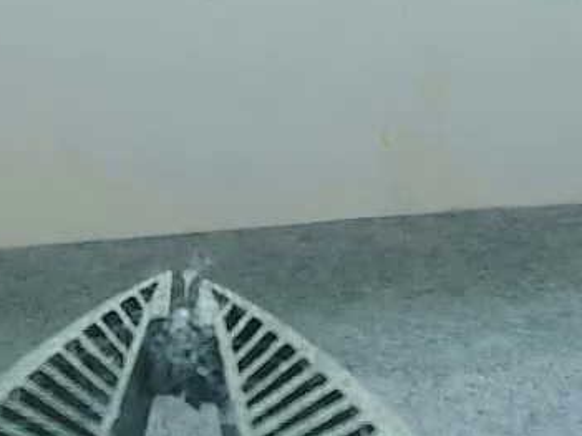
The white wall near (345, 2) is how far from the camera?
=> Approx. 17.8 inches
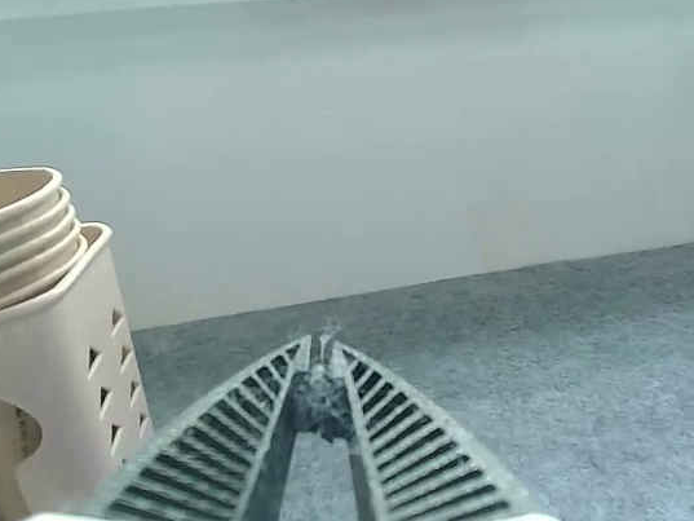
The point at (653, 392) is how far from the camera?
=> Approx. 13.9 inches
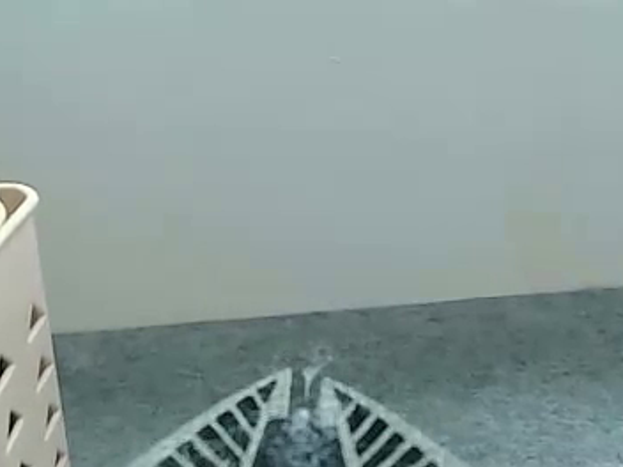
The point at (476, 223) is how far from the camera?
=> Approx. 19.4 inches
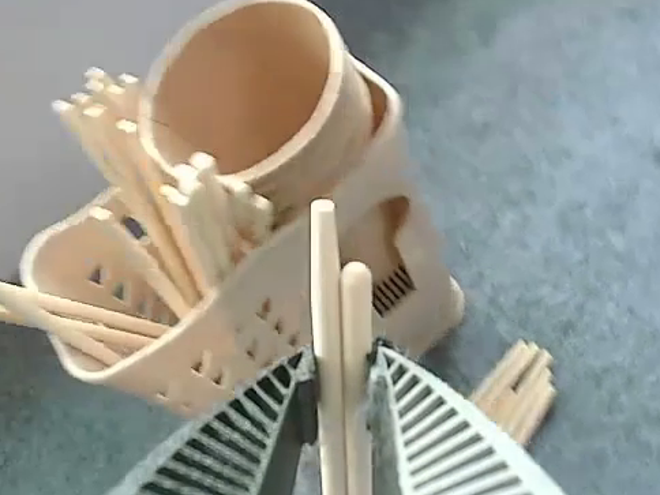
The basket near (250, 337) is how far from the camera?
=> Approx. 9.2 inches
